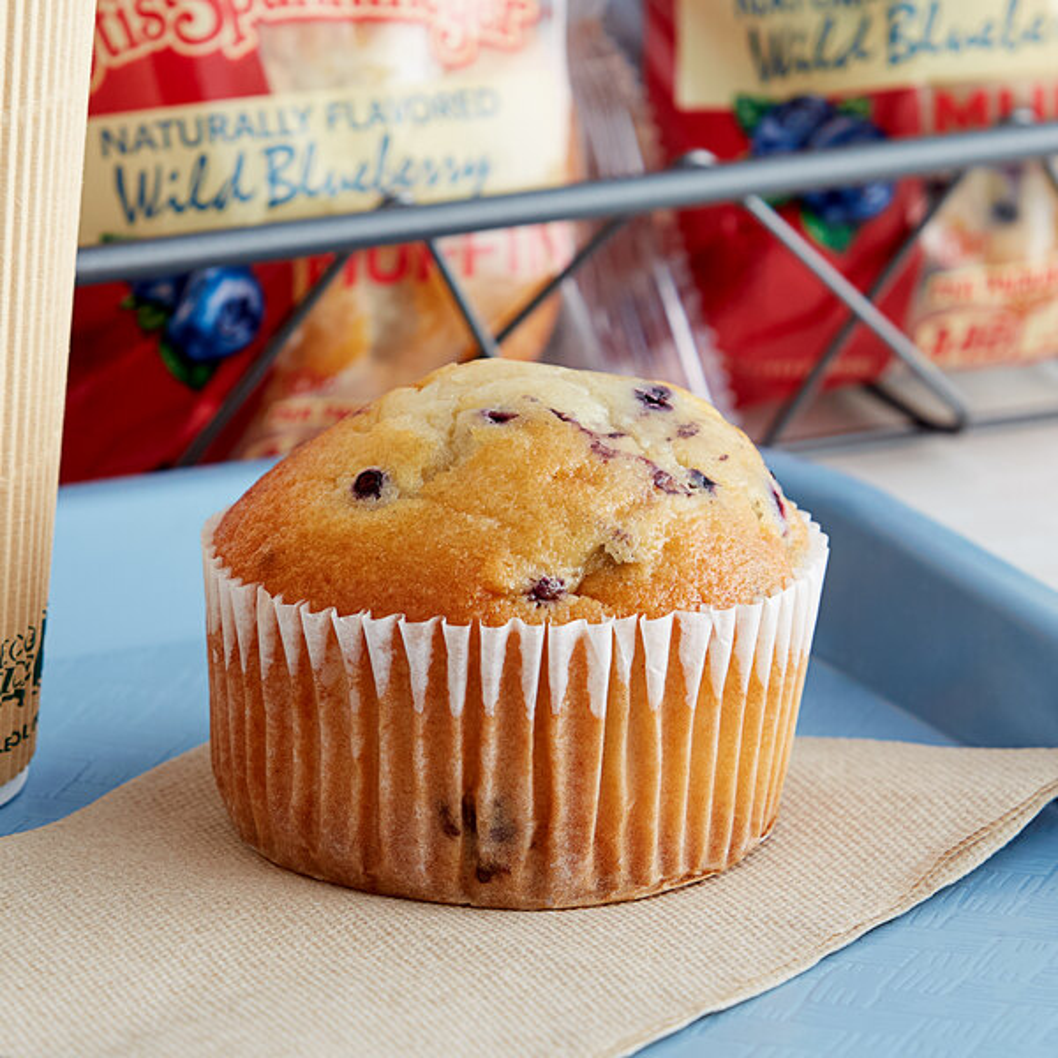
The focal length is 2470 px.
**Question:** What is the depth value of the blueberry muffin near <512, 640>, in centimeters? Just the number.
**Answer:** 30.9

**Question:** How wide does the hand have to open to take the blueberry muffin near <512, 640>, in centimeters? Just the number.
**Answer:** 7.9

